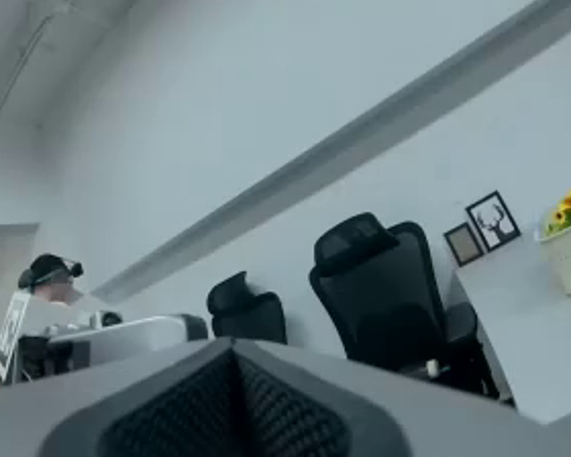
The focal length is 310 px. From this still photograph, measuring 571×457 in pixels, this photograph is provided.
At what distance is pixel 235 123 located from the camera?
4.409ft

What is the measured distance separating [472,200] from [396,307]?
513 millimetres

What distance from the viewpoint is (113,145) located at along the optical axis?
1662mm

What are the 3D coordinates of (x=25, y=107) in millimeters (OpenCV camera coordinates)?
(-1960, -892, 1733)

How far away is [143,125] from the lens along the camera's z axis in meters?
1.557

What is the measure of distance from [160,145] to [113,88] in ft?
2.007

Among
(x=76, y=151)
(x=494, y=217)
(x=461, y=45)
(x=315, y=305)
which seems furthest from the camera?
(x=76, y=151)

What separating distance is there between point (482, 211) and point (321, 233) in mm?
678

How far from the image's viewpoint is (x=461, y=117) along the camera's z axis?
113.2cm

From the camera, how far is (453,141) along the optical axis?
115.8 cm

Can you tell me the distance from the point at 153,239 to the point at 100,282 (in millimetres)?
609

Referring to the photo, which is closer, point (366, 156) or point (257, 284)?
point (366, 156)

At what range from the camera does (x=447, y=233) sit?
120.2 centimetres

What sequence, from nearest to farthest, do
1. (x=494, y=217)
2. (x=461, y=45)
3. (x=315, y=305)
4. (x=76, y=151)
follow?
(x=461, y=45), (x=494, y=217), (x=315, y=305), (x=76, y=151)

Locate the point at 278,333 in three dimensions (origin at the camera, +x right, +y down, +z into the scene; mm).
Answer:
(-25, 455, 1318)

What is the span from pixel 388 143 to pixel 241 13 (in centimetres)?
93.7

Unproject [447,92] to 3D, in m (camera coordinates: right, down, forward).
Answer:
(0.679, -0.536, 1.138)

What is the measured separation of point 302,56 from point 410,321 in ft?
3.745

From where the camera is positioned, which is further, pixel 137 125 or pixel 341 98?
pixel 137 125

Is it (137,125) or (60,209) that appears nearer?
(137,125)

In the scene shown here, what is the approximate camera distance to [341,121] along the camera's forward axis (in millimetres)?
1172

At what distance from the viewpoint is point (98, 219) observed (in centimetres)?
176.2

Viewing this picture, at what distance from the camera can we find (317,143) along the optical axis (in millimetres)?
1221
